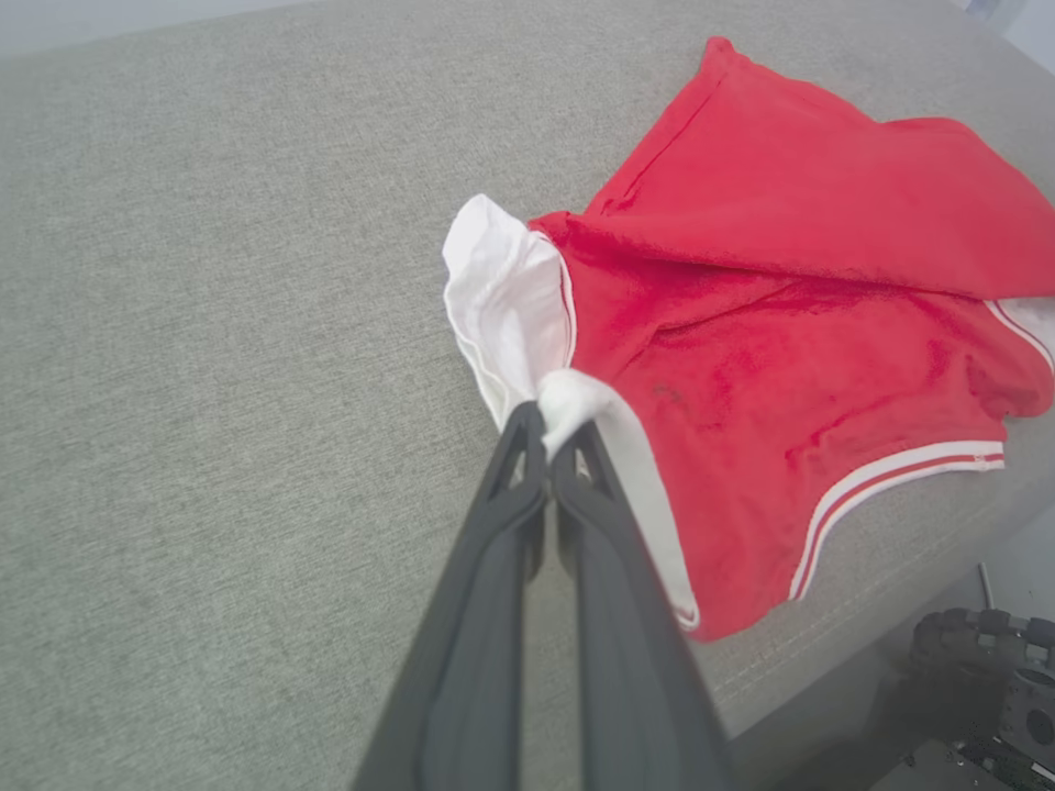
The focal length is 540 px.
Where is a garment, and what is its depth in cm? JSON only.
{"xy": [783, 329], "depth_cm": 26.3}
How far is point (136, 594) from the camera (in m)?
0.179
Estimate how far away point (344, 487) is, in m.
0.206
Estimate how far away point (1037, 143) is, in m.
0.398
